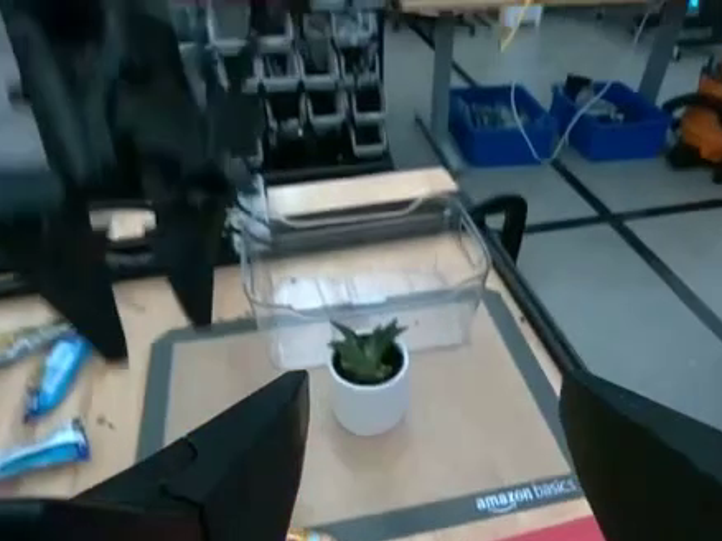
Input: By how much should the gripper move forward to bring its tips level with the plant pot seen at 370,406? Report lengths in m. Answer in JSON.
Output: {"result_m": 0.325}
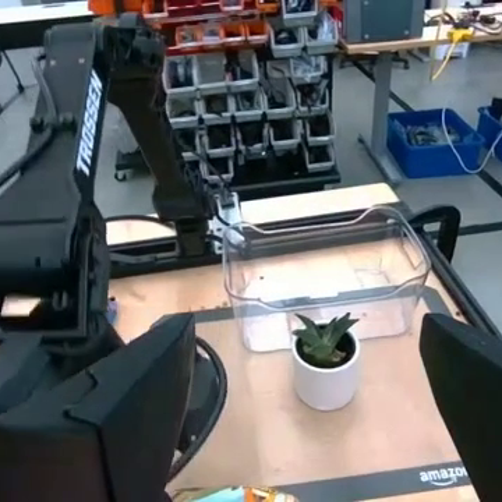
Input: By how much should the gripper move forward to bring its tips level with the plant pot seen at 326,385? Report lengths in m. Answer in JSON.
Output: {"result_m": 0.312}
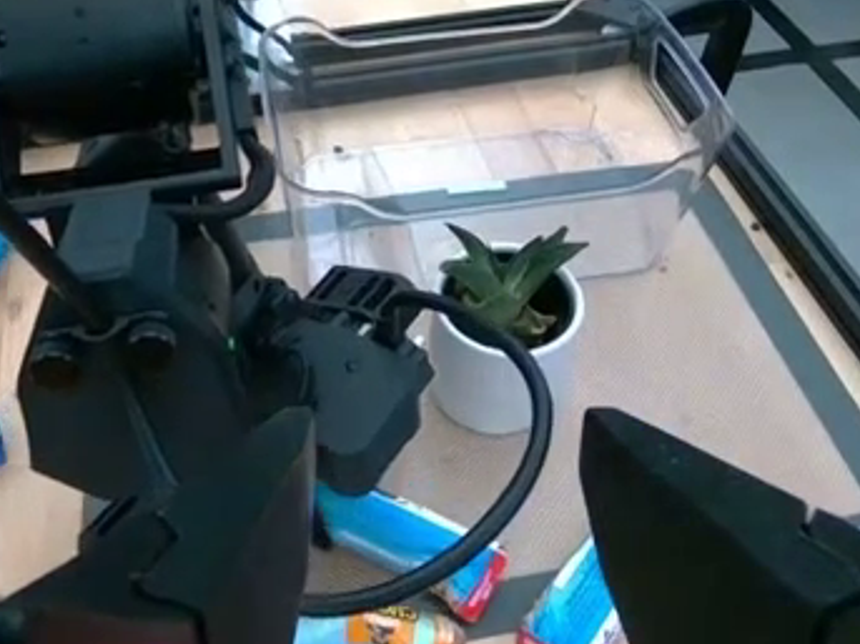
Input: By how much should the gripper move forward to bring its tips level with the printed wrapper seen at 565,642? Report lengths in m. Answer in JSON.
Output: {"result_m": 0.182}
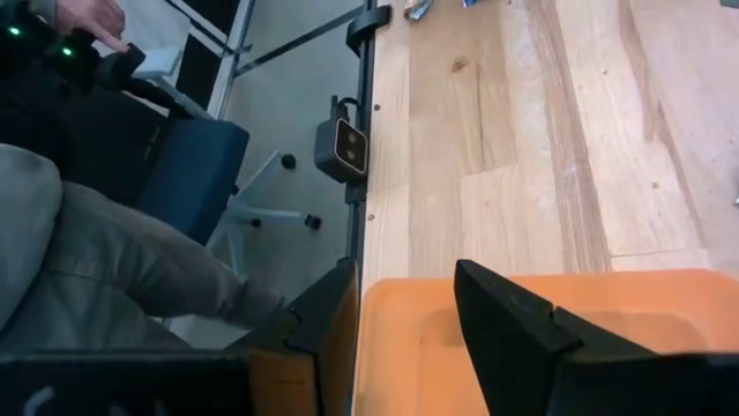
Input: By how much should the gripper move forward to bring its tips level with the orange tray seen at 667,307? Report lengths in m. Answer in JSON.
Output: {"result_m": 0.081}
